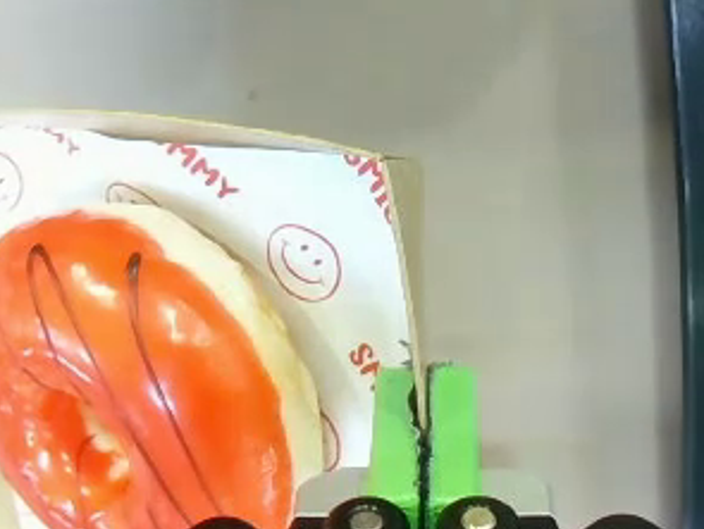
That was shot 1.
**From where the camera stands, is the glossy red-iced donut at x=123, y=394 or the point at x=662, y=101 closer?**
the glossy red-iced donut at x=123, y=394

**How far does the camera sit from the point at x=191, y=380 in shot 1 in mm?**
150 mm

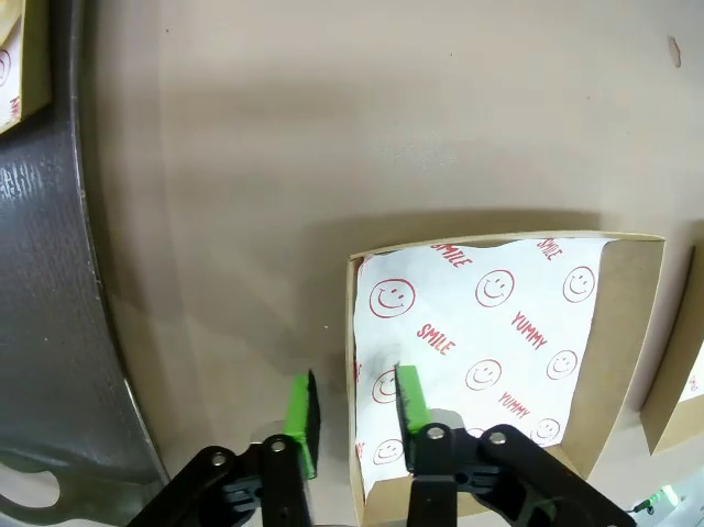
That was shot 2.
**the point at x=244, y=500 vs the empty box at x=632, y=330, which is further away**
the empty box at x=632, y=330

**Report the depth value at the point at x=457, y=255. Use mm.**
153 mm

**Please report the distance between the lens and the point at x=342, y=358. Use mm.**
166 mm

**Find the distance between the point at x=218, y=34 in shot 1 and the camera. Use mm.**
305 mm

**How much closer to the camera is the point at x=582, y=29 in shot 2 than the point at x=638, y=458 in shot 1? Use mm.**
208 mm

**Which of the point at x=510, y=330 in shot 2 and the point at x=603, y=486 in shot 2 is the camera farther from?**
the point at x=603, y=486 in shot 2

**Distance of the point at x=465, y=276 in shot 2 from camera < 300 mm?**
yes

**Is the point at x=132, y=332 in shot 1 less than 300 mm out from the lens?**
yes

